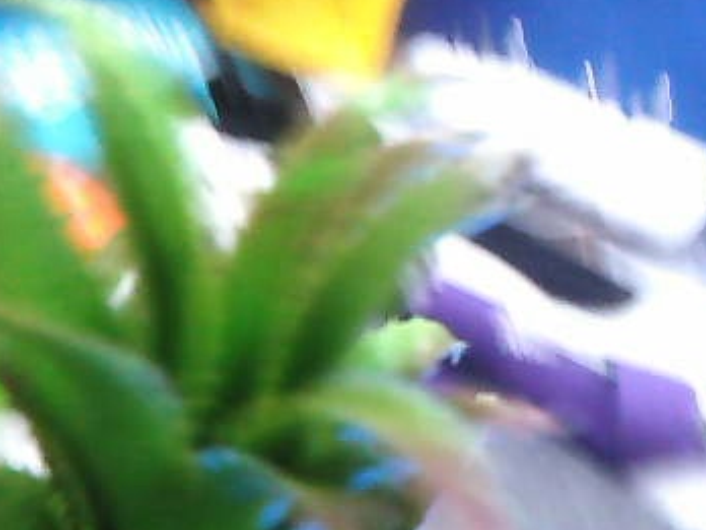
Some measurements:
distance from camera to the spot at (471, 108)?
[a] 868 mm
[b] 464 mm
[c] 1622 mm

b

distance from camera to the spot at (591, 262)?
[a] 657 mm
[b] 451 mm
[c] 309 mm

b

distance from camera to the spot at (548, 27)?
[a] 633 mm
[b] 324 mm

a

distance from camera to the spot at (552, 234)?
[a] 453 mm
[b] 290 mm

a

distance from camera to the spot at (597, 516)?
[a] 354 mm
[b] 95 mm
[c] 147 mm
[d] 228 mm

a

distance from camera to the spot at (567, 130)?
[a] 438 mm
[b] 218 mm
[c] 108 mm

a

